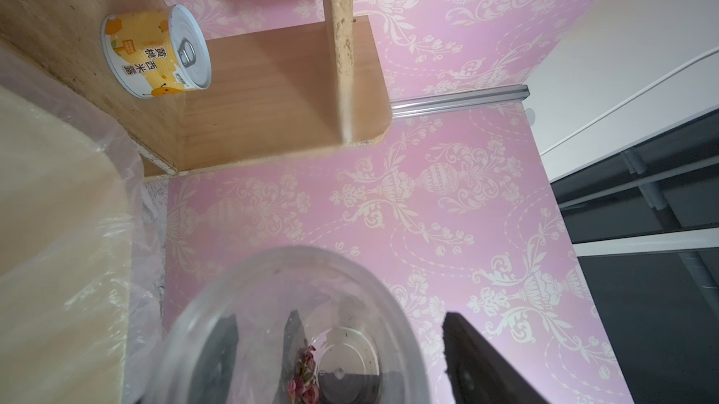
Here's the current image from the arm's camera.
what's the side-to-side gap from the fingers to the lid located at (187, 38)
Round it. From here, 15 cm to the left.
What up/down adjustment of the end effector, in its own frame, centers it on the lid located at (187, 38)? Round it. It's 7 cm up in the gripper's frame.
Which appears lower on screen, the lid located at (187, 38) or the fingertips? In the 2D image, the fingertips appear lower than the lid located at (187, 38).
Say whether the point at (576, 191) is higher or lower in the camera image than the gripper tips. In the camera image, the point at (576, 191) appears higher than the gripper tips.
